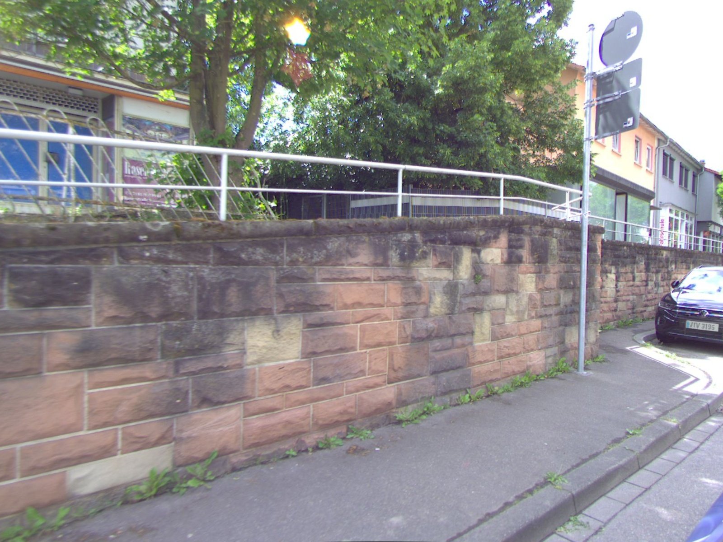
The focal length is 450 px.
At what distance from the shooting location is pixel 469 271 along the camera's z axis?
4296 mm

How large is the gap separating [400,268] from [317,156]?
3.59ft

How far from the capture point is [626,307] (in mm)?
9897

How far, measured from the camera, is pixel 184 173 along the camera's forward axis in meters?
5.21

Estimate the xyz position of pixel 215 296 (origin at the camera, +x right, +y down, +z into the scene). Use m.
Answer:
(-0.87, 0.15, 2.71)

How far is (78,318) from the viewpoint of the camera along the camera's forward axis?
7.58 ft

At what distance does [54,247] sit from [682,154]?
3175 centimetres

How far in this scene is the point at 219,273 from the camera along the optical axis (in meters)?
2.74

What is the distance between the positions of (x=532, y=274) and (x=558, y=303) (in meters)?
0.72

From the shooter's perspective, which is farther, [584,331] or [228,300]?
[584,331]

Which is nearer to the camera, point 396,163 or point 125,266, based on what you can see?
point 125,266

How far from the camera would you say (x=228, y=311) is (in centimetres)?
278

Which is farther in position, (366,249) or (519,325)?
(519,325)

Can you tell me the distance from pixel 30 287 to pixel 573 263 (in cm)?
547

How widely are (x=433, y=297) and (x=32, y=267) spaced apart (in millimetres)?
2831

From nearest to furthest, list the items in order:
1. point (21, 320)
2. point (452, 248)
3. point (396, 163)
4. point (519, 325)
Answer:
1. point (21, 320)
2. point (396, 163)
3. point (452, 248)
4. point (519, 325)

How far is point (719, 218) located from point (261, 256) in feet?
122

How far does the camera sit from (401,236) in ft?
12.0

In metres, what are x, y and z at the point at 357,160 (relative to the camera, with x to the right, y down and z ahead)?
(-0.03, -0.85, 3.59)

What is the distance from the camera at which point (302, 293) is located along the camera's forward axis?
310cm

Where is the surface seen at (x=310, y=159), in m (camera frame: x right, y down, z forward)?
(-0.37, -0.79, 3.30)

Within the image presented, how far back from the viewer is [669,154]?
23.8 meters

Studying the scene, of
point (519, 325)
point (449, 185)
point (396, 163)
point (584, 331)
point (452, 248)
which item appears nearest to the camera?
point (396, 163)
